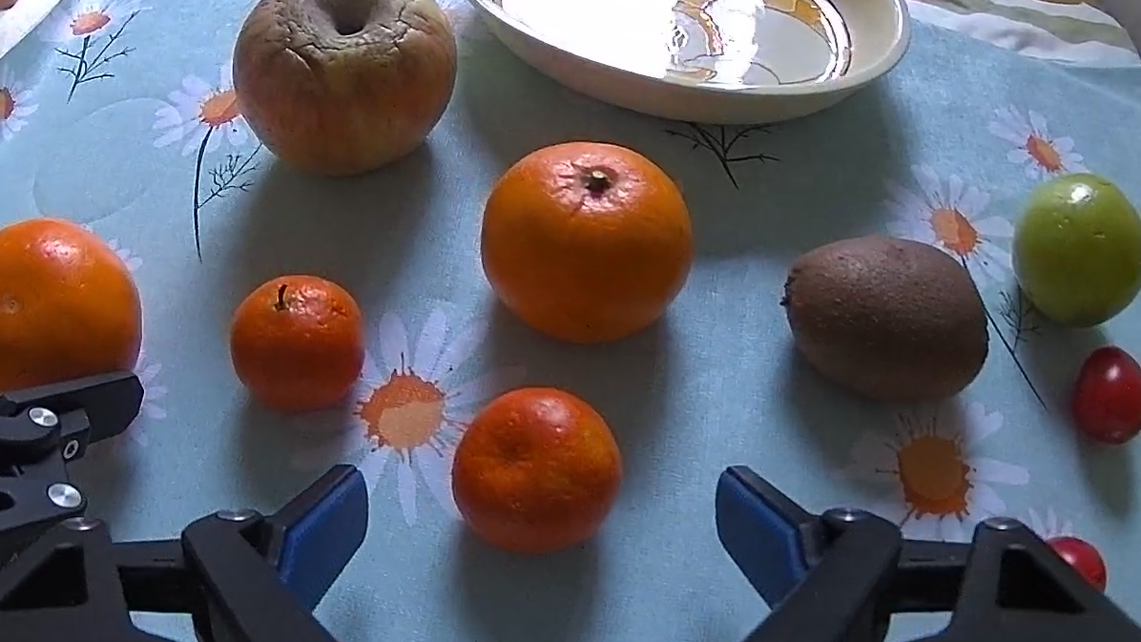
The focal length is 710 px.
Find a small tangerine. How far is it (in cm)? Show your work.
Pixel: (536, 468)
Edge pixels: (496, 547), (576, 396)
Apparent span = sqrt((576 - 496)^2 + (547 - 396)^2) = 171 px
Real span ≈ 4.0 cm
Depth = focal length * real span / apparent span = 710 * 4.0 / 171 = 16.6 cm
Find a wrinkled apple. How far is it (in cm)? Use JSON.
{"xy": [343, 69], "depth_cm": 18.9}
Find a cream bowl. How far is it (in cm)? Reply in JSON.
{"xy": [879, 52], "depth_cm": 25.1}
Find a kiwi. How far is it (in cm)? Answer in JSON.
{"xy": [888, 315], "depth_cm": 17.7}
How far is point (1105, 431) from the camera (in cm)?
17.7
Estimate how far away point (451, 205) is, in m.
0.23
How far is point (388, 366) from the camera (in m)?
0.20
